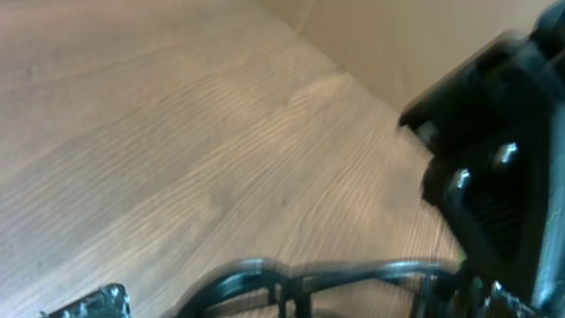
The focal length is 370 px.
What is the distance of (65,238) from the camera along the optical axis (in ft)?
1.29

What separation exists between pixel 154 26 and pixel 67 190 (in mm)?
376

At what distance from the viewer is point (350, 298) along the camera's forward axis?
0.48 meters

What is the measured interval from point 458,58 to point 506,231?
71.0 cm

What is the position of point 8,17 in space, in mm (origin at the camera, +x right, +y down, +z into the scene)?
(-382, -198, 556)

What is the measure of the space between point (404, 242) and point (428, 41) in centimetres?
43.7

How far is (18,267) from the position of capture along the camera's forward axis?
1.178 ft

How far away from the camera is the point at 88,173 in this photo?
17.71 inches

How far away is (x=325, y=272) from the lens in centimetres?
49.3

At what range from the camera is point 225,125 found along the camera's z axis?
599mm

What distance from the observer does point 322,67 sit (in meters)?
0.85

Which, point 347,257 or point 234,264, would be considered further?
point 347,257

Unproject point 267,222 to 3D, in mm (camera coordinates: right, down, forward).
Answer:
(-19, 88, 509)

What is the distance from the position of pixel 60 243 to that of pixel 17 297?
5.9 centimetres

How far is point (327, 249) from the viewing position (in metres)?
0.52

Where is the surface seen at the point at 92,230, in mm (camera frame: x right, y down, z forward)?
(-203, 77, 409)

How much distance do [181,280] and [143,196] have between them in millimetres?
116

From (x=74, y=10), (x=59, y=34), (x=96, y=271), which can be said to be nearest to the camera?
(x=96, y=271)

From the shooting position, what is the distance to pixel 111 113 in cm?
52.1

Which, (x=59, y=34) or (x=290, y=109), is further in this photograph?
(x=290, y=109)

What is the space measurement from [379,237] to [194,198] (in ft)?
0.97

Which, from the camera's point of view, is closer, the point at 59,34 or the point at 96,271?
the point at 96,271

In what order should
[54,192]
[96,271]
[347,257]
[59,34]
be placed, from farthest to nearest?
[59,34], [347,257], [54,192], [96,271]
